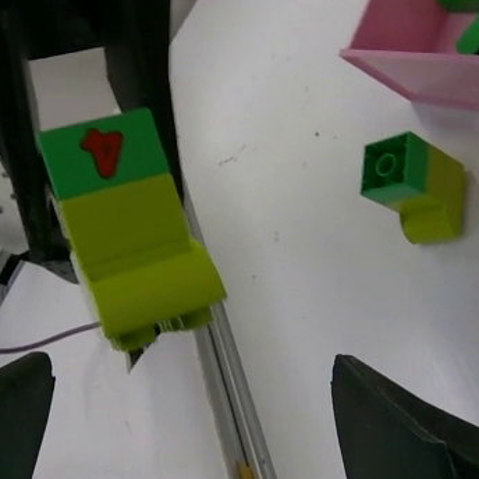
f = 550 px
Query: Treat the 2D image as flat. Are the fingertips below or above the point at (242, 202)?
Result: below
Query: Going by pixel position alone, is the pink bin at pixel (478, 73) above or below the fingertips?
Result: above
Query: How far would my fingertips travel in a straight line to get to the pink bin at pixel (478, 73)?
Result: 22.8 centimeters
